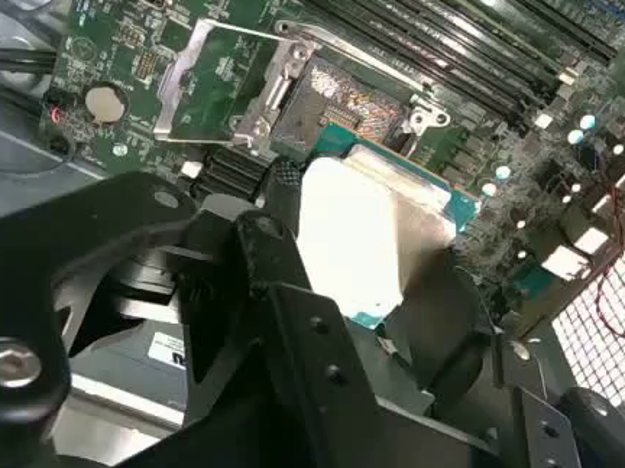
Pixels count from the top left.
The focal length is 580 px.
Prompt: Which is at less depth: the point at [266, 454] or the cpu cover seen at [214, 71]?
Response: It looks like the point at [266, 454] is nearer.

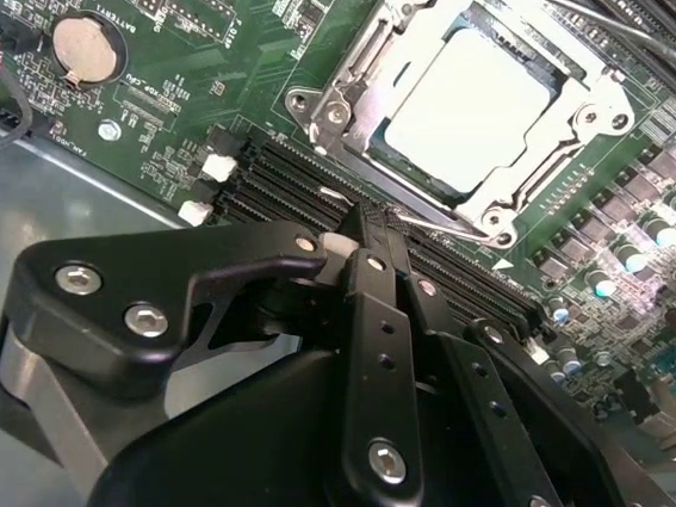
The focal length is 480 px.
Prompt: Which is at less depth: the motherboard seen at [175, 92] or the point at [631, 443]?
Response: It looks like the motherboard seen at [175, 92] is nearer.

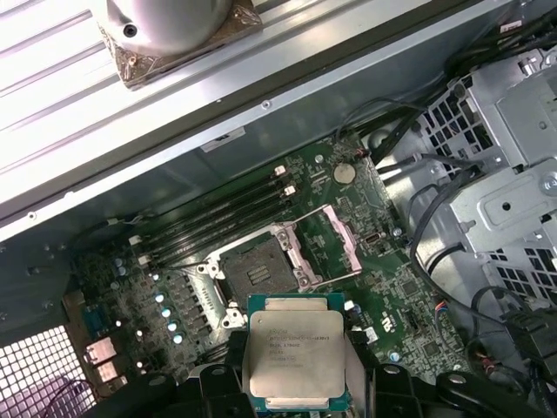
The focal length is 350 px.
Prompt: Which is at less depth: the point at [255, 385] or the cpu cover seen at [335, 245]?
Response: It looks like the point at [255, 385] is nearer.

